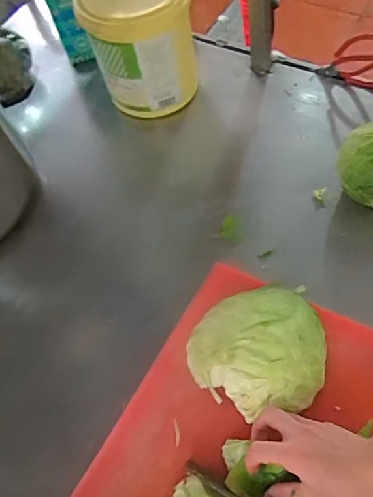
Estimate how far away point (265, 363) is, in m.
0.54
